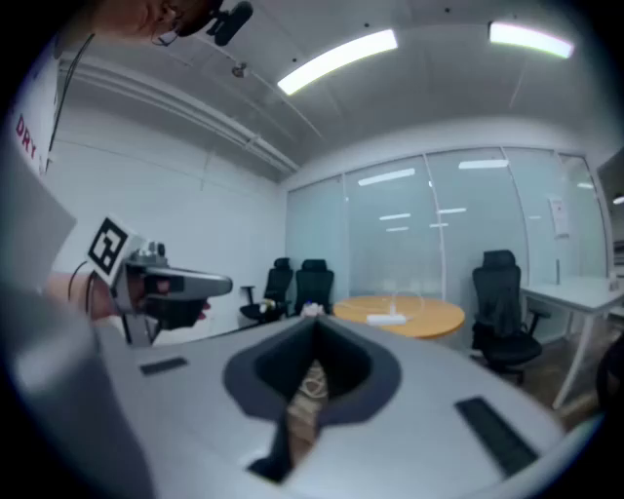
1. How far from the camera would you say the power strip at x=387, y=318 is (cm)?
74.1 cm
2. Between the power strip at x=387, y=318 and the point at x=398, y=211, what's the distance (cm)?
122.5 cm
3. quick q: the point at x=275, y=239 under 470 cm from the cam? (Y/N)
Y
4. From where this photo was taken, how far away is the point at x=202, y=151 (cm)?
151.1 cm
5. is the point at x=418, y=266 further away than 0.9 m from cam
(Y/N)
Y
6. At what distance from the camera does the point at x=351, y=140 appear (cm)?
193.0 cm
